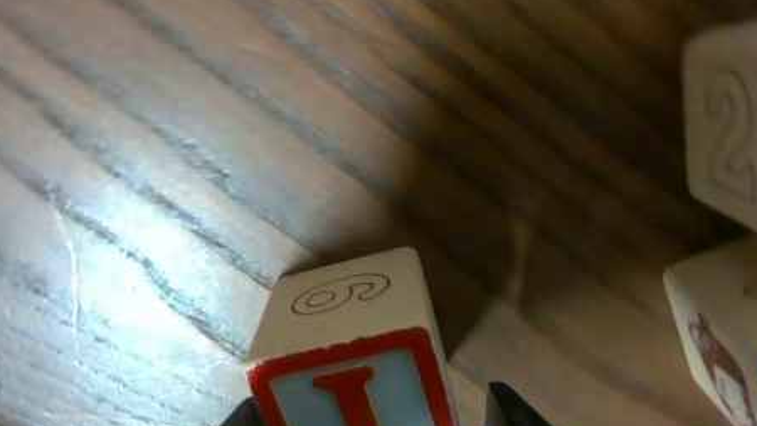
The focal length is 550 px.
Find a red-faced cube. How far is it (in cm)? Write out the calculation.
Location: (345, 372)
Endpoints: (258, 402), (442, 356)
Size in pixels = √((442 − 258)² + (402 − 356)²) = 190 px
Physical size ≈ 3.0 cm
Distance from the camera = focal length × physical size ÷ size in pixels = 550 × 3.0 ÷ 190 = 8.7 cm
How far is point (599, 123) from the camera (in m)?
0.099
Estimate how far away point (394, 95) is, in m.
0.098
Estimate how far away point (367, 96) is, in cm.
9.8
